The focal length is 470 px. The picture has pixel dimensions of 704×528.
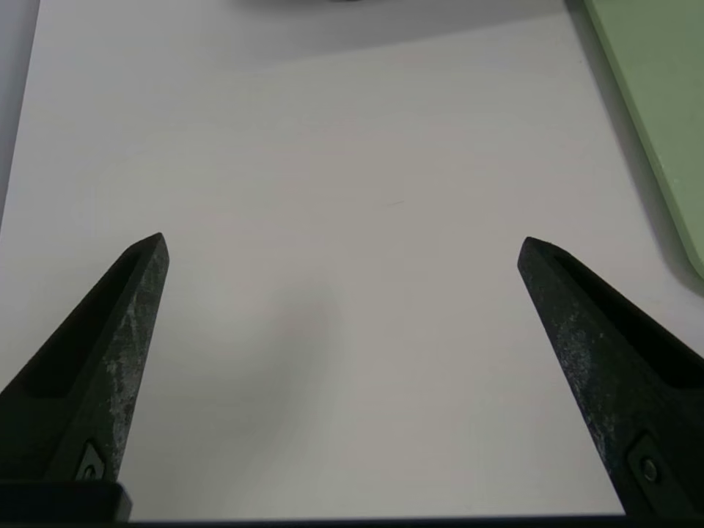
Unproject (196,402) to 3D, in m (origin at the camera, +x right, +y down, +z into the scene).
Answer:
(-0.089, 0.079, 0.261)

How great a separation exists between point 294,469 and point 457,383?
0.10 metres

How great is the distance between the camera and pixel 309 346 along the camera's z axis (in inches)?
10.61

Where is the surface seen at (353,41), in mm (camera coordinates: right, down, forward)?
(0, -165, 351)

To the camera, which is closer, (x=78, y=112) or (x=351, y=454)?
(x=351, y=454)

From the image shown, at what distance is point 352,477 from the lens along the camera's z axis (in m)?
0.24

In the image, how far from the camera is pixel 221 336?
0.28m

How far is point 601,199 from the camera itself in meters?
0.29

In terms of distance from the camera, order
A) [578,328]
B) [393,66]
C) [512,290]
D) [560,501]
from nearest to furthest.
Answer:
[578,328]
[560,501]
[512,290]
[393,66]

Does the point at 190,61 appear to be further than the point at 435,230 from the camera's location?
Yes

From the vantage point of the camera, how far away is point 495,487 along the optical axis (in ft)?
0.78

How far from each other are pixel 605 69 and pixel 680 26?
0.06 m

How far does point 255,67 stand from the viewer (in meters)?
0.35

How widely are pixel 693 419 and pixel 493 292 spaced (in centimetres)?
20.4

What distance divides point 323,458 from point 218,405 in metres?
0.07

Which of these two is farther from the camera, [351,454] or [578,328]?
[351,454]

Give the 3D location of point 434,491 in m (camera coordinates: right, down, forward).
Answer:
(0.041, 0.114, 0.239)

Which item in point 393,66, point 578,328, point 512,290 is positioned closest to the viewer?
point 578,328

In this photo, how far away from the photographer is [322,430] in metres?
0.25

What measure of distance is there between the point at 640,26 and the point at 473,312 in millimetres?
231

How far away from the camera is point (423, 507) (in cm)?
23.7

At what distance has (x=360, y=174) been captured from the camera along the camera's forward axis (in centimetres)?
30.9

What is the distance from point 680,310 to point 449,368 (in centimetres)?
12.6
